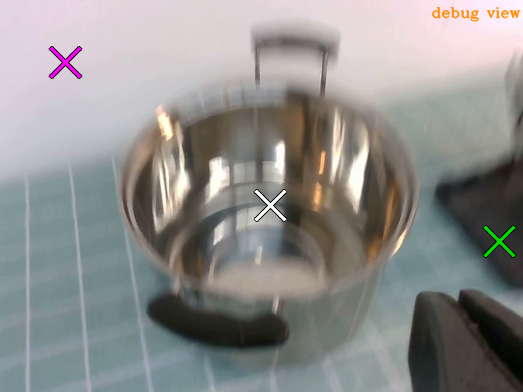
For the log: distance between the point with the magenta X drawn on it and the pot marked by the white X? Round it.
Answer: Roughly 10 inches.
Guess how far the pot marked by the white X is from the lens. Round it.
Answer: Its depth is about 22 inches.
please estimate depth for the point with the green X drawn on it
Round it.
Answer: 20 inches.
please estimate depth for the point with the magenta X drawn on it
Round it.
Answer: The depth is 21 inches.
